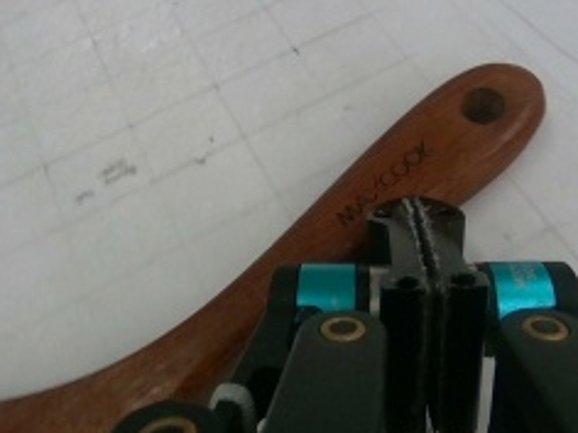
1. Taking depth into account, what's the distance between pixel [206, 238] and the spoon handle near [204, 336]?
~1.2in
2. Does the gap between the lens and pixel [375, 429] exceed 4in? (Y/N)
N
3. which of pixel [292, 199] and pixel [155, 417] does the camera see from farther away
pixel [292, 199]
